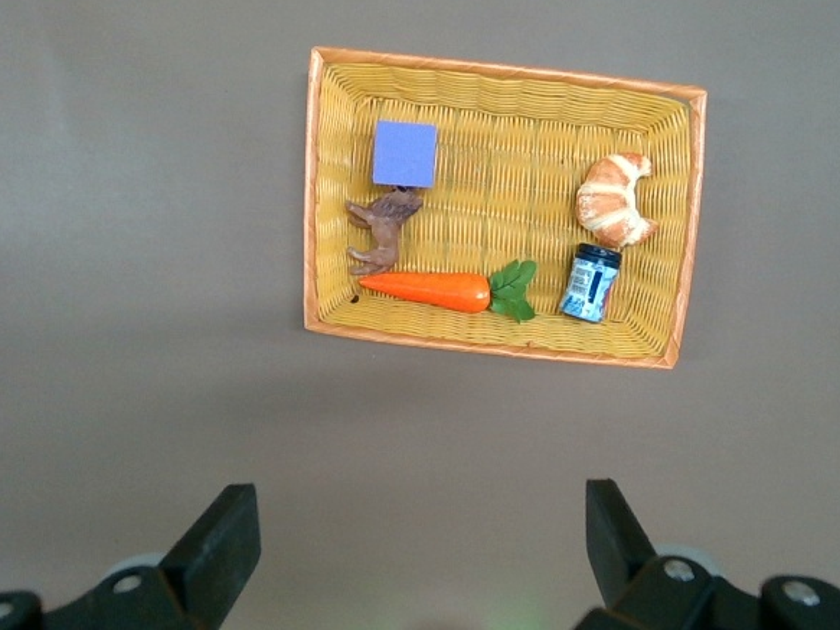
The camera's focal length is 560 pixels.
Should the TCP slide left or right to align with the carrot at 463,291?

right

How far must I push the gripper forward so the fingertips line up with the carrot at 463,291 in centimetres? Number only.

44

